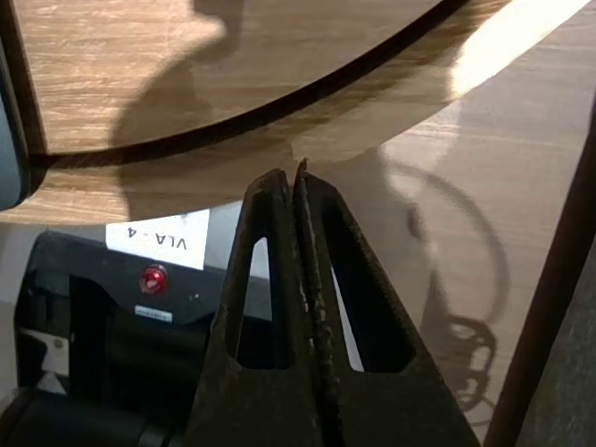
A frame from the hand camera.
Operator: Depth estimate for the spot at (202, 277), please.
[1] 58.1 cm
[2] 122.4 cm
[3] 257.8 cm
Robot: 1
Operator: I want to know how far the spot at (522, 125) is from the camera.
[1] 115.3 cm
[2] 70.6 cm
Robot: 2
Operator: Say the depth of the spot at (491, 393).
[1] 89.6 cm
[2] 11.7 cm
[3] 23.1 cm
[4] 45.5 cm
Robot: 1
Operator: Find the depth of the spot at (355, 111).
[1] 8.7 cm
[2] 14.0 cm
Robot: 2
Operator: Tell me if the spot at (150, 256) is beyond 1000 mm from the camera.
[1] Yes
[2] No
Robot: 2
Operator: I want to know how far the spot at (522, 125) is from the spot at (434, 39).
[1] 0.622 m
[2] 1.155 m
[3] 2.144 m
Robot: 1
